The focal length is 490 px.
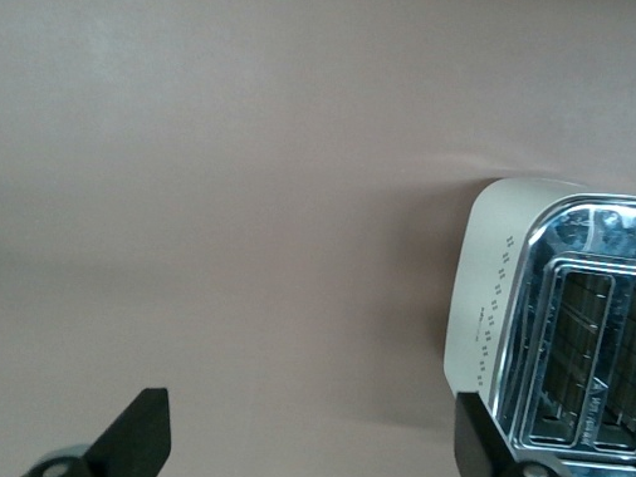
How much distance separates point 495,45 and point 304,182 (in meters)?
0.239

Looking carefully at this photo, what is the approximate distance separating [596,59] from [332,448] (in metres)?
0.515

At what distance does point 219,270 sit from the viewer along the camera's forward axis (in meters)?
0.533

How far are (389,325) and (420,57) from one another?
287 mm

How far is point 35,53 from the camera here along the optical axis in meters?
0.494

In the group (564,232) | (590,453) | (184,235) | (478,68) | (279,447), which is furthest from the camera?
(279,447)

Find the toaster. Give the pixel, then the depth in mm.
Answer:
(585, 325), 360 mm

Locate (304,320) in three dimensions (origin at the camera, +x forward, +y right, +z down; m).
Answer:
(0.541, -0.014, 0.090)

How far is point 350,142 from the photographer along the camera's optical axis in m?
0.500

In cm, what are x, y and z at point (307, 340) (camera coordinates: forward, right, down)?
(54.5, -1.1, 11.3)

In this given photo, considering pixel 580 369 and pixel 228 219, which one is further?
pixel 228 219

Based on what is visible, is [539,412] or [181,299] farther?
[181,299]

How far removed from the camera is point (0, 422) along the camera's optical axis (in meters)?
0.578

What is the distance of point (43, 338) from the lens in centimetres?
55.6

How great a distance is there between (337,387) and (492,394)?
0.224 metres

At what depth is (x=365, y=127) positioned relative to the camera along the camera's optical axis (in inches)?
19.52

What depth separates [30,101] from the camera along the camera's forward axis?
1.654 feet

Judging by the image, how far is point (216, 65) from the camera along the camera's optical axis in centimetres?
49.0
